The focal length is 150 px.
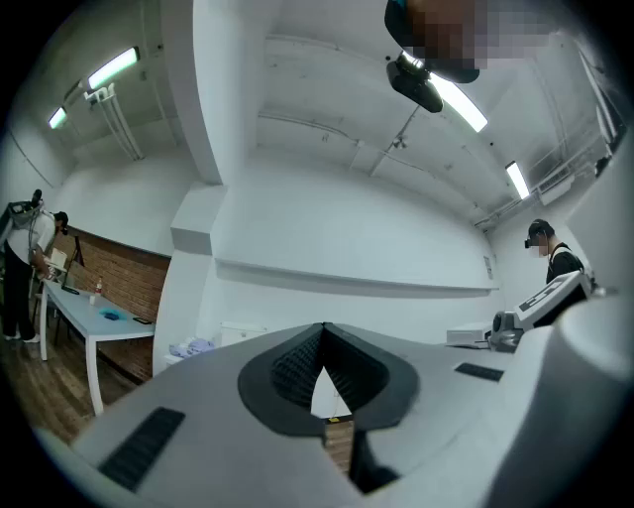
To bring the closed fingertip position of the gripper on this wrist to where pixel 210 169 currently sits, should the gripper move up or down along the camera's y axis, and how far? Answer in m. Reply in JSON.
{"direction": "up", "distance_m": 0.754}

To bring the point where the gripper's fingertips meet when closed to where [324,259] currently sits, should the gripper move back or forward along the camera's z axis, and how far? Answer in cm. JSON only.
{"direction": "forward", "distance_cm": 125.4}

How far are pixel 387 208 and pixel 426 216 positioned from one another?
2.684 ft

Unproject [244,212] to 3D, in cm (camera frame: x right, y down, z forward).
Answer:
(-72.4, -38.2, 133.0)

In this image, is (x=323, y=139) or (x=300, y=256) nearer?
(x=300, y=256)

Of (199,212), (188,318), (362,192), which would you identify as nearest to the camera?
(188,318)

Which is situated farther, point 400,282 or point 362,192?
point 362,192

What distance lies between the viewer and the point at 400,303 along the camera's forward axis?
157.5 cm

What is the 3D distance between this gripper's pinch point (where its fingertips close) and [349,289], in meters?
1.451

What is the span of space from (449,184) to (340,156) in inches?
71.74

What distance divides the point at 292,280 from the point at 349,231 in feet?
2.507

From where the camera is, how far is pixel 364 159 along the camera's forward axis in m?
1.791

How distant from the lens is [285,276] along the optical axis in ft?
4.537

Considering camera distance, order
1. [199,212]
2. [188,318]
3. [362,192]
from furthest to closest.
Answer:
1. [362,192]
2. [199,212]
3. [188,318]

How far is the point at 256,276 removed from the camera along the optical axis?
131.1cm

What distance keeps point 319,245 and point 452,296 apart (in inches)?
89.44

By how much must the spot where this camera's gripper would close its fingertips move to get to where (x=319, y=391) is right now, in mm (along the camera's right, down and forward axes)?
(-6, 1021, 798)

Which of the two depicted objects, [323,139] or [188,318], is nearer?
[188,318]

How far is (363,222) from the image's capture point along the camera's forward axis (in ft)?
5.405

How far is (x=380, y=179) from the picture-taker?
81.51 inches

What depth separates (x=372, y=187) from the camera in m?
1.945

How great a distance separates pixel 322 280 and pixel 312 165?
1.466m

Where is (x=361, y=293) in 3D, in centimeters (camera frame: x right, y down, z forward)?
(44.0, 42.9, 150.7)

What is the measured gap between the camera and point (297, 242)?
135.8 cm

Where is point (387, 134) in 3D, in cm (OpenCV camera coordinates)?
(82.4, -141.8, 142.8)

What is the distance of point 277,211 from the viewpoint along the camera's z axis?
56.08 inches

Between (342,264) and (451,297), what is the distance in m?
1.985
